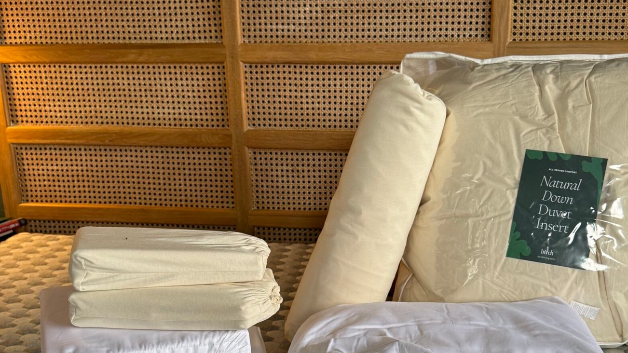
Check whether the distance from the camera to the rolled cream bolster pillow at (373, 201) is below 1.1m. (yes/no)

no

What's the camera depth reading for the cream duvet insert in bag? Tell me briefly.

The cream duvet insert in bag sits about 1.79m away.

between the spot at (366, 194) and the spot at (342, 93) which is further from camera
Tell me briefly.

Probably the spot at (342, 93).

